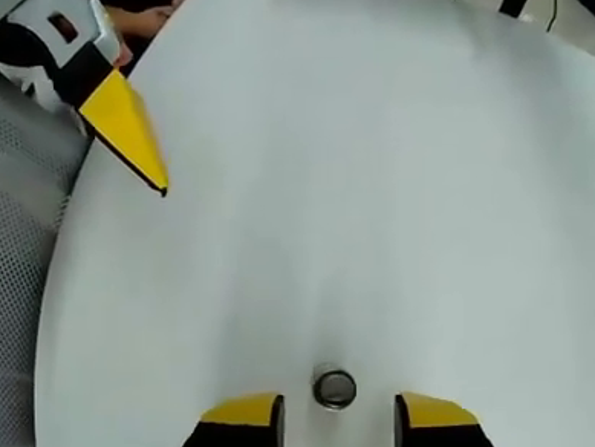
Report the depth value at pixel <429, 176>. Report lengths in centimetres. Roughly is fine. Don't use digits.
=> twenty centimetres
pixel <343, 444> further than 20 centimetres from cam
=> no
Which sits closer to the camera, pixel <89, 98> or pixel <152, 421>, in this frame?
=> pixel <89, 98>
